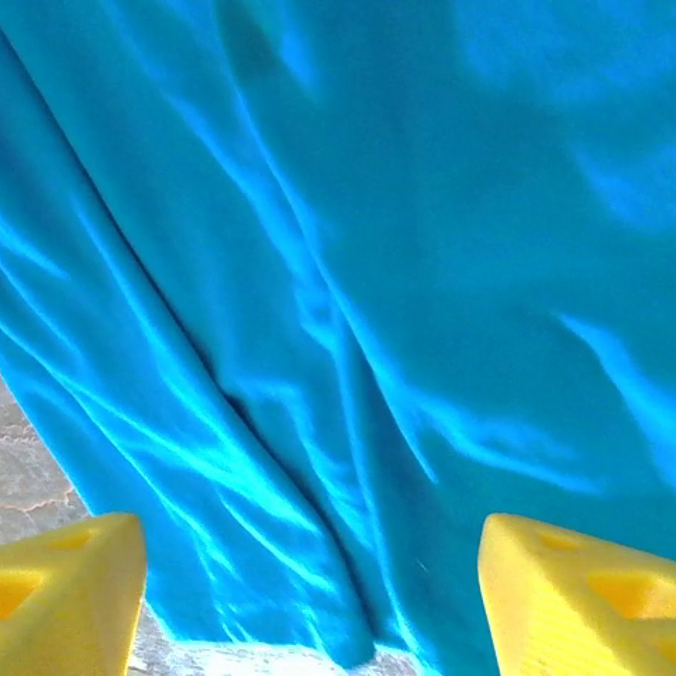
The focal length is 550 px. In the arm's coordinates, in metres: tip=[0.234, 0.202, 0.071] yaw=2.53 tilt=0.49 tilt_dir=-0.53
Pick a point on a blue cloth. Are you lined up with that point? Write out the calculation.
Blue cloth: at (331, 280)
Where the gripper would land: (409, 396)
Error right in the picture ≈ -0.021 m
Error up in the picture ≈ 0.025 m
Picture right, in the arm's axes = (cos(yaw), sin(yaw)) = (cos(2.53), sin(2.53)) = (-0.819, 0.574)
Picture up, in the arm's axes = (-sin(yaw), cos(yaw)) = (-0.574, -0.819)
Move = error right * picture right + error up * picture up = -0.021 * (-0.819, 0.574) + 0.025 * (-0.574, -0.819) = (0.003, -0.033) m
New position = tip + move = (0.234, 0.202) + (0.003, -0.033) = (0.237, 0.169) m
Length of the move = sqrt(0.003^2 + (-0.033)^2) = 0.033 m
Lined up (within 0.02 m)? 0.033 >= 0.02, so no
